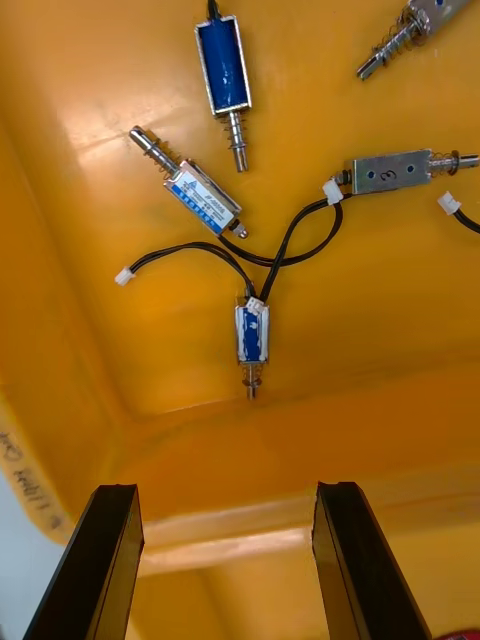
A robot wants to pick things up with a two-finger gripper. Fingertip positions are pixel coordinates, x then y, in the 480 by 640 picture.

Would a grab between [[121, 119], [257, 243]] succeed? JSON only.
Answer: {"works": true}

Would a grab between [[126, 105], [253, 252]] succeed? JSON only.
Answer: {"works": true}

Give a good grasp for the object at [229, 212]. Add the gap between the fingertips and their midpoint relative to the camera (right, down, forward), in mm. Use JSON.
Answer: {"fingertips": [[163, 215], [221, 151]], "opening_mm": 36, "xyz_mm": [-16, -53, 165]}

